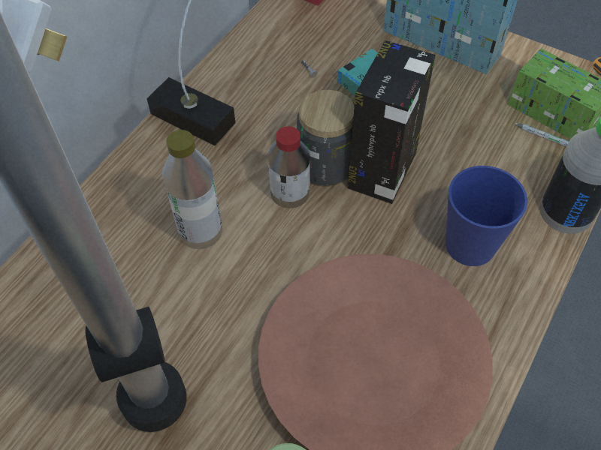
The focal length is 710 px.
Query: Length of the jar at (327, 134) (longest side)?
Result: approx. 12.5 cm
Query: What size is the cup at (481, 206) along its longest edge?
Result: approx. 12.2 cm
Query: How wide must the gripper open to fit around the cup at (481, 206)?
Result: approx. 8.6 cm
